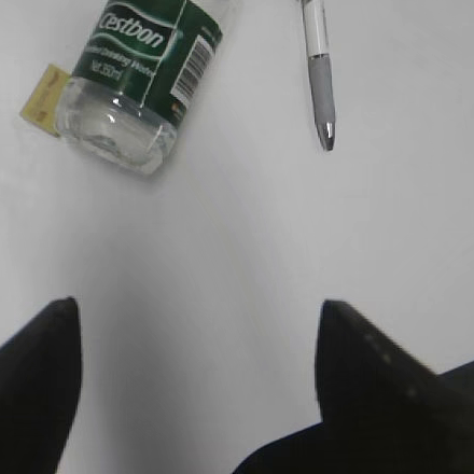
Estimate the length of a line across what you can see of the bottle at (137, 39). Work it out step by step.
Real size ~ 5.5 cm
Endpoints: (98, 22), (205, 70)
Size in pixels = sqrt((205 - 98)**2 + (70 - 22)**2) = 117 px
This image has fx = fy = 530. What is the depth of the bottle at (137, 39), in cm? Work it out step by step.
Depth = focal length * real size / size in pixels = 530 * 5.5 / 117 = 24.9 cm
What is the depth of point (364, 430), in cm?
9.2
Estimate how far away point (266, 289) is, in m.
0.308
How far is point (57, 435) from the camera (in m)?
0.103
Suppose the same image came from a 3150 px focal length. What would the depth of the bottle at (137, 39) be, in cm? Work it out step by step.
Depth = focal length * real size / size in pixels = 3150 * 5.5 / 117 = 148.1 cm
